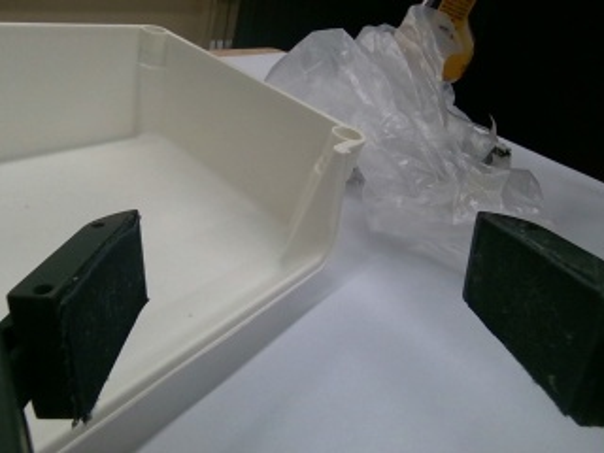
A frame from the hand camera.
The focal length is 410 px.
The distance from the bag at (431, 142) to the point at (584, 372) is 22.0 cm.
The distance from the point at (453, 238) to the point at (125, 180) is 22.1 cm.
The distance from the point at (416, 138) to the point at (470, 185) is 4.6 cm.
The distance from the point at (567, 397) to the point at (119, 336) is 8.8 cm.
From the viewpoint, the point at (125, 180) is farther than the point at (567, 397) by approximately 19.1 cm.
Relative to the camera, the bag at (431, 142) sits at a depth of 27.5 cm.
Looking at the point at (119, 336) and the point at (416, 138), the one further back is the point at (416, 138).
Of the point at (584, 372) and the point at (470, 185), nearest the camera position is the point at (584, 372).
